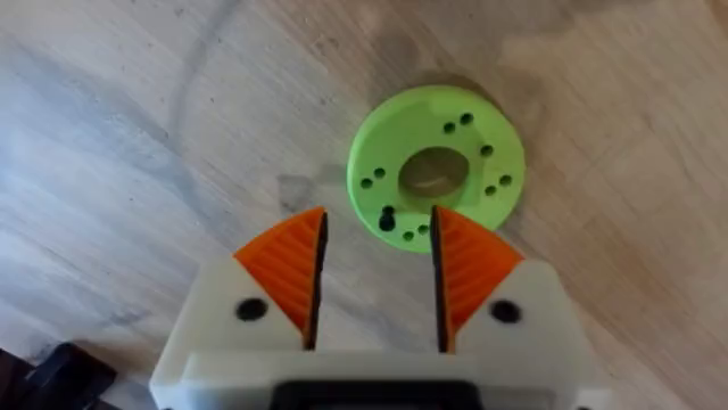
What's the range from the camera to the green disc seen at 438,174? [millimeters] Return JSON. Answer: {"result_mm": 224}
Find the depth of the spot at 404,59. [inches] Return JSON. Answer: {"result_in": 7.8}
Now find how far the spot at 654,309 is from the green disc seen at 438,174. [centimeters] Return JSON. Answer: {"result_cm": 17.7}
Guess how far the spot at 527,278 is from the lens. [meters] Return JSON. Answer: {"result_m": 0.127}
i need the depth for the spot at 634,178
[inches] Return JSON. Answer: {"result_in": 8.9}
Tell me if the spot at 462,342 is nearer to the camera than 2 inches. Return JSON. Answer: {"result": false}
